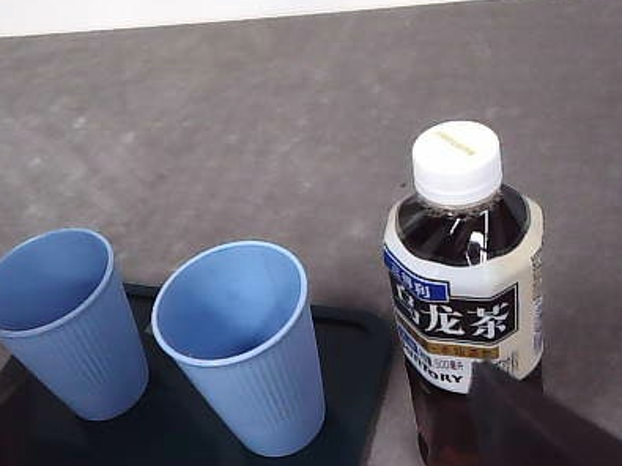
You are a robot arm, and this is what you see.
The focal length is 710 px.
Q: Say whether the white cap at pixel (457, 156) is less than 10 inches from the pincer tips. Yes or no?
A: yes
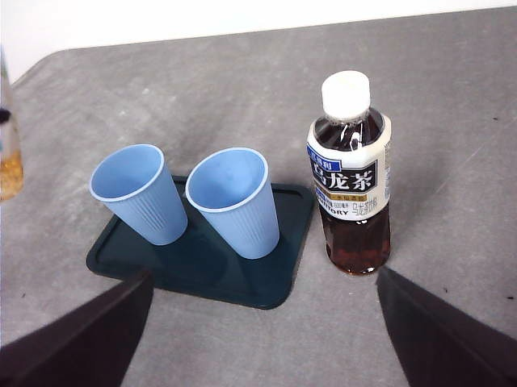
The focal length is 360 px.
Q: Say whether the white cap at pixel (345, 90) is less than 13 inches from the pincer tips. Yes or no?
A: yes
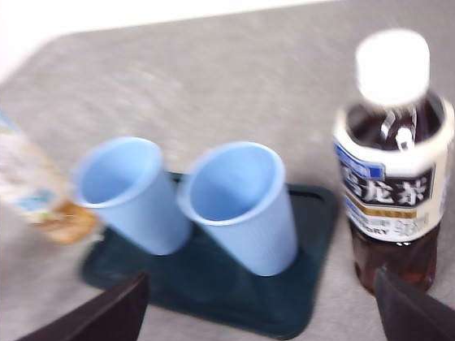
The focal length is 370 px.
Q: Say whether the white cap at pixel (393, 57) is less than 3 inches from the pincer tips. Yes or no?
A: no
